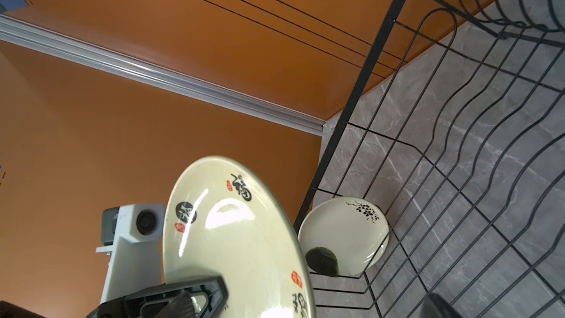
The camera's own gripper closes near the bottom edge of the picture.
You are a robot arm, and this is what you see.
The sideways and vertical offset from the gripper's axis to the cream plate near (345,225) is 61 millimeters right and 211 millimeters down.
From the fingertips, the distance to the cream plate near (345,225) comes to 363 millimeters.
